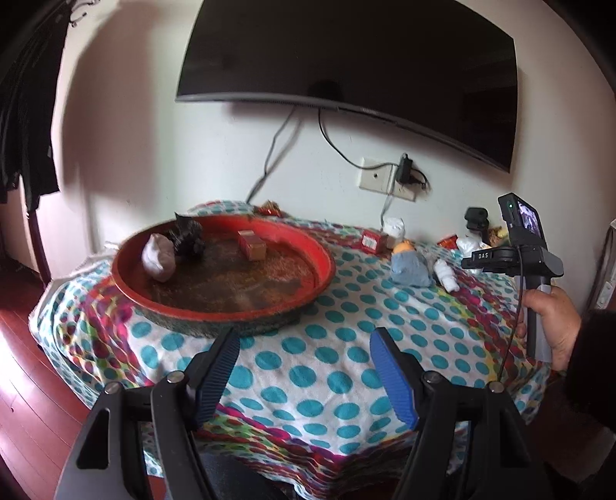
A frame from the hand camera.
Point <268, 196> vs point <482, 377>: how much deeper into the scene is the first?
[A] 43.9 centimetres [B] 26.4 centimetres [C] 15.8 centimetres [D] 9.5 centimetres
A
Is point <313, 293> further away from the camera than point <451, 241>?
[A] Yes [B] No
B
Which is the closer of the two, point <297, 263> or point <279, 316>?
[A] point <279, 316> [B] point <297, 263>
A
